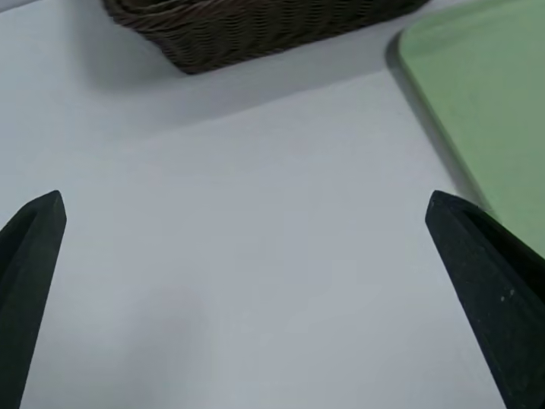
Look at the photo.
Give the depth of point (x=226, y=325) relative to the camera. Reply in plain English.
That's 0.323 m.
Tell me the distance between point (x=229, y=244) and point (x=137, y=294). Reply in plain English.
About 0.074 m apart.
What is the depth value of point (x=131, y=150)? Reply in plain English.
I'd say 0.394 m.
please estimate depth for point (x=229, y=244)
Reply in plain English.
Its depth is about 0.350 m.
I'm wondering how far point (x=163, y=185) is from point (x=290, y=241). Reply in plain English.
Around 0.109 m, point to point.
Give me the direct distance from point (x=226, y=325) to point (x=131, y=150). Reply in plain English.
About 0.168 m apart.
